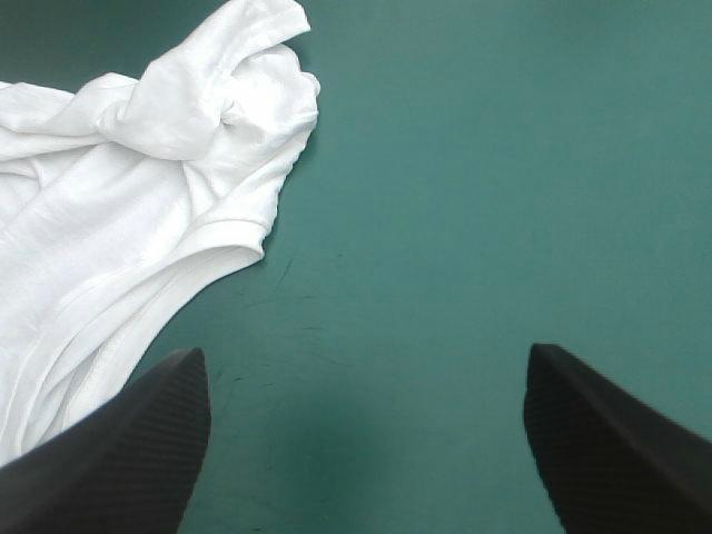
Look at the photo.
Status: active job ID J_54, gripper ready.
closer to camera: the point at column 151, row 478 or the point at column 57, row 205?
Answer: The point at column 151, row 478
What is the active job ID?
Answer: The active job ID is J_54.
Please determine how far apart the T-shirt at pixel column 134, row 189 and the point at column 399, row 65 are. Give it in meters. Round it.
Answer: 0.23 m
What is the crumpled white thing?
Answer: A piece of fabric, possibly a T-shirt
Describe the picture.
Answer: A crumpled white cloth lies on a plain dark green surface at the left, with two dark gripper fingers in the lower corners.
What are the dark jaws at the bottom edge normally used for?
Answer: They are used for gripping and picking up objects.
